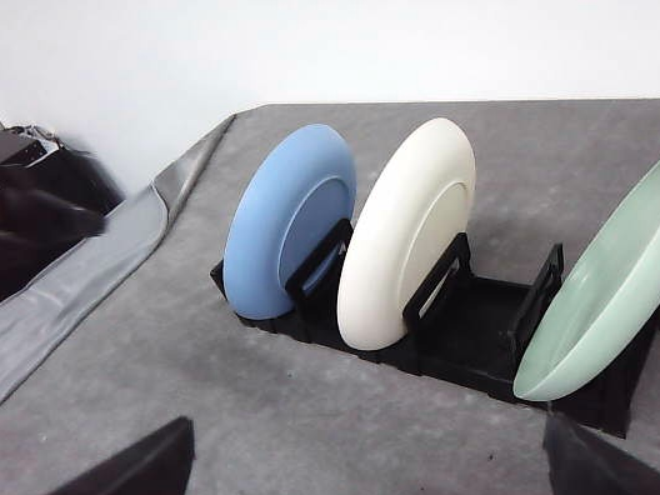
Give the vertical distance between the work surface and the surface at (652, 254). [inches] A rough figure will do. 7 inches
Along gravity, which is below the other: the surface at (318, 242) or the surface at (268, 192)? the surface at (318, 242)
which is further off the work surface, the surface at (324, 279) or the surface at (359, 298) the surface at (359, 298)
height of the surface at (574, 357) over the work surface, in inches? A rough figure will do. 5 inches
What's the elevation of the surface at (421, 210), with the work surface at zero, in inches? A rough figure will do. 6 inches
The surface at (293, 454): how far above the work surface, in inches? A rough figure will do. 0 inches
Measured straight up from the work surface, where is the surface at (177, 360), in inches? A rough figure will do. 0 inches
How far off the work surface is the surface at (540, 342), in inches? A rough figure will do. 1 inch
